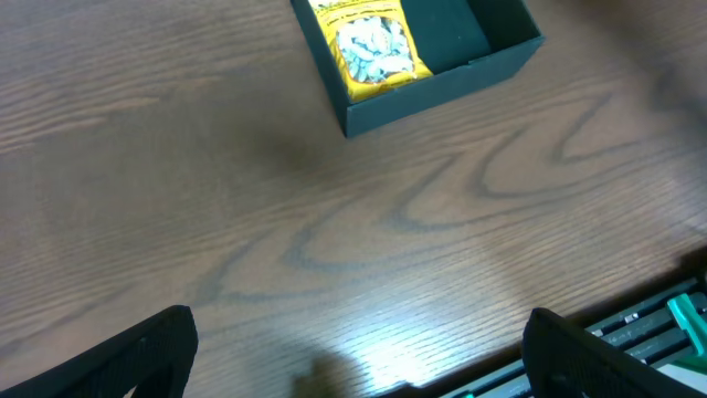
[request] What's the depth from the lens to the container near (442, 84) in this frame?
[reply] 13.5 inches
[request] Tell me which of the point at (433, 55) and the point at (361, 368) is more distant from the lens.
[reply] The point at (433, 55)
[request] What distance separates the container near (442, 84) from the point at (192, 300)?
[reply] 12.7 inches
